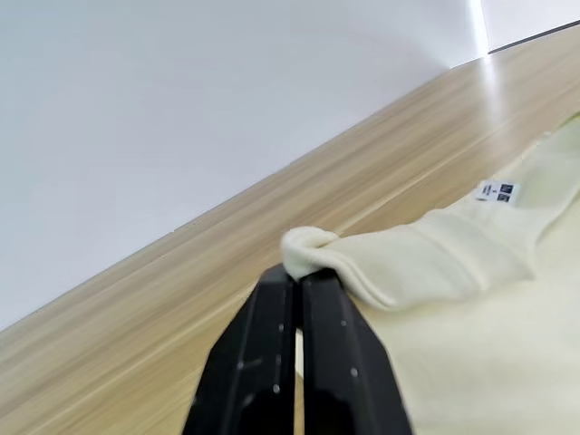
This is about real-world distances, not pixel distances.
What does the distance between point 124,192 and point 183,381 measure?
40.9 cm

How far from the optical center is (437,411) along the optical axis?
0.430 ft

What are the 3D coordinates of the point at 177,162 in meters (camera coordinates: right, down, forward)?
(-0.224, -0.138, 0.522)

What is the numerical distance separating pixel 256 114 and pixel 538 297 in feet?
1.724

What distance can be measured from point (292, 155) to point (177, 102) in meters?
0.240

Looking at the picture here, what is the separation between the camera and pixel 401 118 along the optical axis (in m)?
0.548

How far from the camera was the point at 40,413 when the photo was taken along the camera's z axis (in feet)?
0.874

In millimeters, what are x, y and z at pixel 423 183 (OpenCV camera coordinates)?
(153, -61, 326)

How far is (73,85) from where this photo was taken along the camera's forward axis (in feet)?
1.433

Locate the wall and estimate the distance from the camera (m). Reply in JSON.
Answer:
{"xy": [182, 109], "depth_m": 0.499}

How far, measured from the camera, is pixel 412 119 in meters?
0.516

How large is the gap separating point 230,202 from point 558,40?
777 mm

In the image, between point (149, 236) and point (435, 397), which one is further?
point (149, 236)

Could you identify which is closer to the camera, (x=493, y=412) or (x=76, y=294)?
(x=493, y=412)

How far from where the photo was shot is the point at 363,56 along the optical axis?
0.600 metres

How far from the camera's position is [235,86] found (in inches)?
20.42

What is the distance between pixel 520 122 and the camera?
0.348 m

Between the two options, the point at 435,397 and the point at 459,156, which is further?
the point at 459,156
